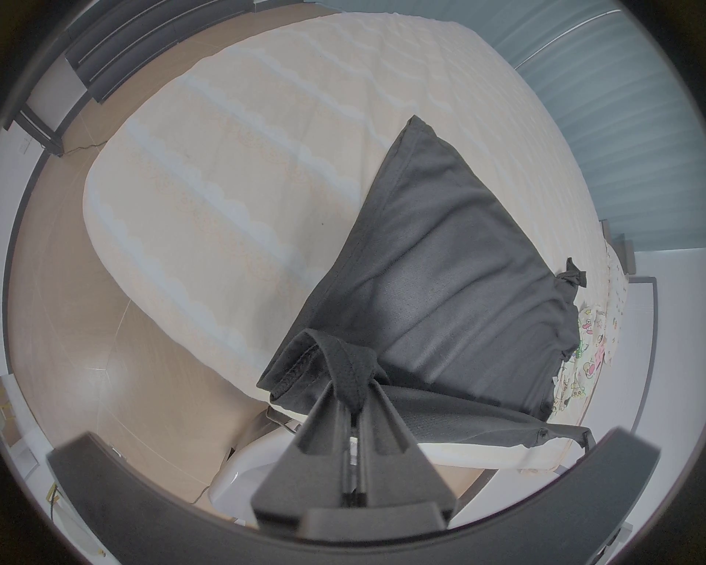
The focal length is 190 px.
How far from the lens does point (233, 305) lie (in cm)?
12.8

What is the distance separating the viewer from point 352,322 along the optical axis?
0.480 feet

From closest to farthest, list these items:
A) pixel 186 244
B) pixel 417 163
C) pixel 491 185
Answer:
pixel 186 244 < pixel 417 163 < pixel 491 185

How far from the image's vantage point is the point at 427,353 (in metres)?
0.166

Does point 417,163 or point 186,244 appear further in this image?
point 417,163

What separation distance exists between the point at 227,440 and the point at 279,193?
31.46 inches

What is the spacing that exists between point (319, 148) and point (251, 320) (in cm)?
15.6

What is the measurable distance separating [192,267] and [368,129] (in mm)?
204

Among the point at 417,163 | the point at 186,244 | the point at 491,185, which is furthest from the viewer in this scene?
the point at 491,185

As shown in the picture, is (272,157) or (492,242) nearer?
(272,157)

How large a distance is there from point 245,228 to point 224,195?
34 mm

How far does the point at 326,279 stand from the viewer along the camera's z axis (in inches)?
5.68

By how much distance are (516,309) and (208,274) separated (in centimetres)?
34.3

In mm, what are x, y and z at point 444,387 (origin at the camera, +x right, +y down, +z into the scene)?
(97, 109, 172)

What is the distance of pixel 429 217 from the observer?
0.159m

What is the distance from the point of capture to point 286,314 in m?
0.139

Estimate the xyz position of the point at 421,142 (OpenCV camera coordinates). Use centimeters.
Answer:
(7.1, -14.1, 16.0)

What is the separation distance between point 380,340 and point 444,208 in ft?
0.446

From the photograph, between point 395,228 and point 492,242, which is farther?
point 492,242

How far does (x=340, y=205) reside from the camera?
0.152m

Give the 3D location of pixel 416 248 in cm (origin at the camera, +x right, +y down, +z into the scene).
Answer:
(5.6, -3.0, 16.0)

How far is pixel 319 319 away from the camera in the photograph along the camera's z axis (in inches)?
5.47

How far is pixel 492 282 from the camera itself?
7.39 inches
